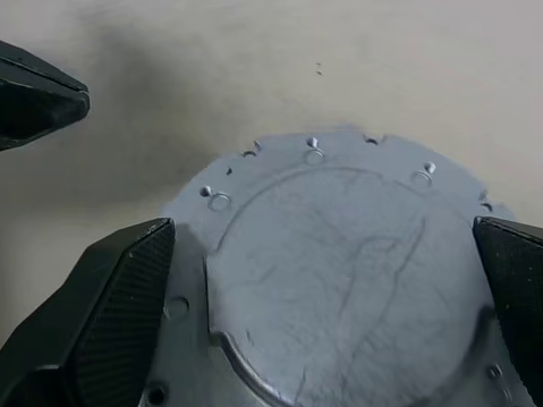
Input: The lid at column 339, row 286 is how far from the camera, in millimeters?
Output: That's 92 millimeters.
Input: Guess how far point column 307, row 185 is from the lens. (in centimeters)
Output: I'd estimate 10.5 centimeters.
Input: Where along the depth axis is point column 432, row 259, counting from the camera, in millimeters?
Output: Its depth is about 95 millimeters.
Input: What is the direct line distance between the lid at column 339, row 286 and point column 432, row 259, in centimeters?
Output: About 2.1 centimeters, straight-line.
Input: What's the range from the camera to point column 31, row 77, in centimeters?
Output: About 11.1 centimeters.
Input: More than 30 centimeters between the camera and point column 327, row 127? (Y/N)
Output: N
